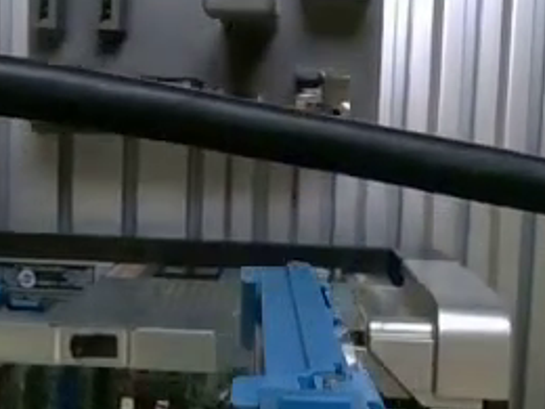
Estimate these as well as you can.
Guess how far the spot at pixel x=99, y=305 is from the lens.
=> 37 centimeters or so.
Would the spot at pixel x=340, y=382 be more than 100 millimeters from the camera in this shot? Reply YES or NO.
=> YES
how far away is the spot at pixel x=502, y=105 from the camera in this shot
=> Somewhere near 49 centimeters.
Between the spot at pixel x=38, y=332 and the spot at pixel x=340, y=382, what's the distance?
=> It comes to 22 centimeters.
